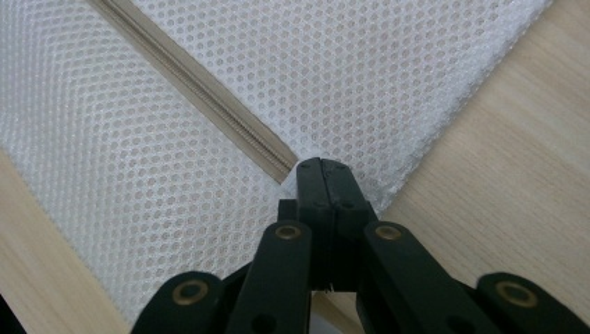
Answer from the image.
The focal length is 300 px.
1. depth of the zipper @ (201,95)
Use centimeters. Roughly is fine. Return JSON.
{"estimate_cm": 13}
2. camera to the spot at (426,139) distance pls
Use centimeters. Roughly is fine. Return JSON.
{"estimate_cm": 11}
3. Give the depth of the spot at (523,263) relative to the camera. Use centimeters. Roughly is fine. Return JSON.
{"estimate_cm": 10}
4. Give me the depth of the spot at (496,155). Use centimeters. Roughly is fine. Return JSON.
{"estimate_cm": 11}
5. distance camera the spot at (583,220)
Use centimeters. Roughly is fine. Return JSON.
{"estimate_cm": 10}
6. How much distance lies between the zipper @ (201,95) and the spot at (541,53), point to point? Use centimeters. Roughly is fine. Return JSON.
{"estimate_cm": 13}
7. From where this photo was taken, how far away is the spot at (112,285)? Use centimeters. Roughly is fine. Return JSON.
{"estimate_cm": 12}
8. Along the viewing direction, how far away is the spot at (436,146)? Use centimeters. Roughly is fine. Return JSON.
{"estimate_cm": 11}
